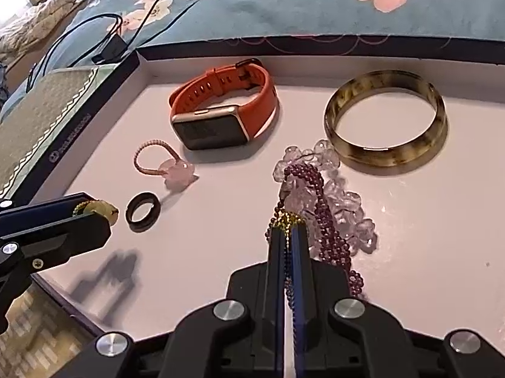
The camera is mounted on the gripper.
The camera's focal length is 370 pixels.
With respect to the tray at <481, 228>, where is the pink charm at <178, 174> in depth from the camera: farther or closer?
farther
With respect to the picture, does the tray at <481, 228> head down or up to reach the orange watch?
up
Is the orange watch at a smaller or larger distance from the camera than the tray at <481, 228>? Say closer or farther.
farther
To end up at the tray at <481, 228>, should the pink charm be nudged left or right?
right
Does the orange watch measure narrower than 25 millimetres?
nope
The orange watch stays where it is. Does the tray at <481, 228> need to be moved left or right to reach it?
left
